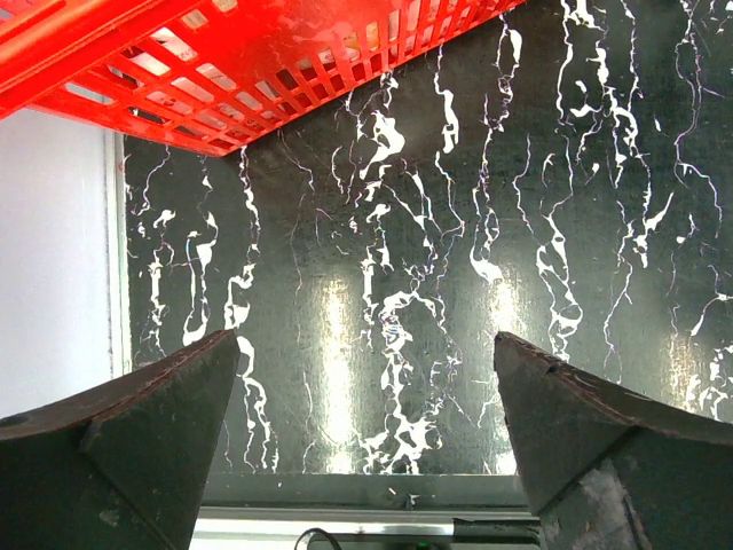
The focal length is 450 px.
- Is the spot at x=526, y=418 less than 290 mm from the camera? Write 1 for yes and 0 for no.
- 1
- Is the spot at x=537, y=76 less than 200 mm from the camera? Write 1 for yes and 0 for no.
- 0
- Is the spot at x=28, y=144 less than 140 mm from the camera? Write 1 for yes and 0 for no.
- 0
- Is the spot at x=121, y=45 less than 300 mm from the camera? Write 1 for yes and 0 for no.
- 1
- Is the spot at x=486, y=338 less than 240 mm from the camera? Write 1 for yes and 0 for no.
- 0
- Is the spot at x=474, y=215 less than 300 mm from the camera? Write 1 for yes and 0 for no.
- 0
